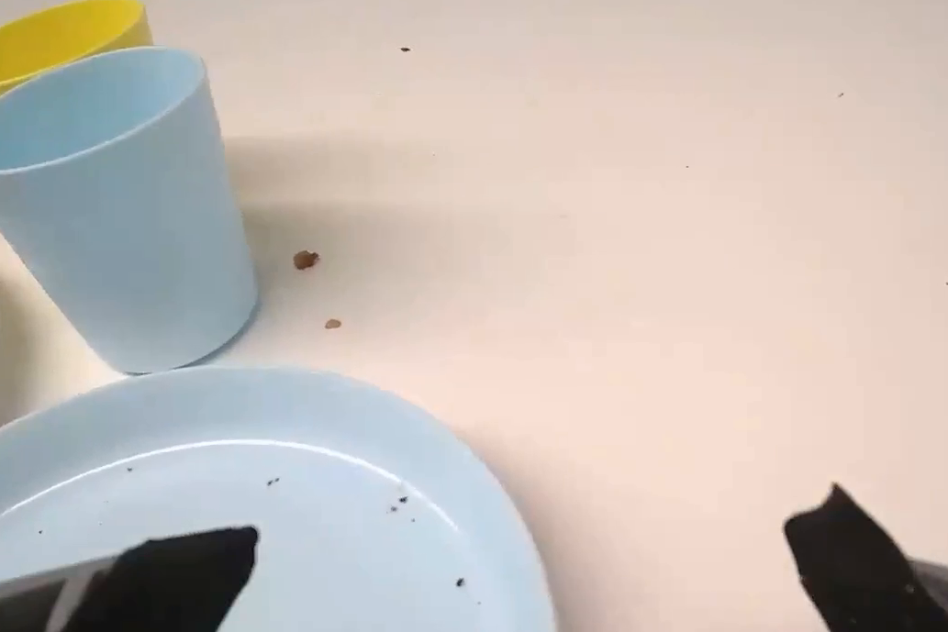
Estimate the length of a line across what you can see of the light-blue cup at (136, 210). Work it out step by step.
Physical size ≈ 6.3 cm
Endpoints: (9, 241), (231, 188)
Size in pixels = sqrt((231 - 9)^2 + (241 - 188)^2) = 228 px
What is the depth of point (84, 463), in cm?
24.7
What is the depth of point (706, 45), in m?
0.417
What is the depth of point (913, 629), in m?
0.083
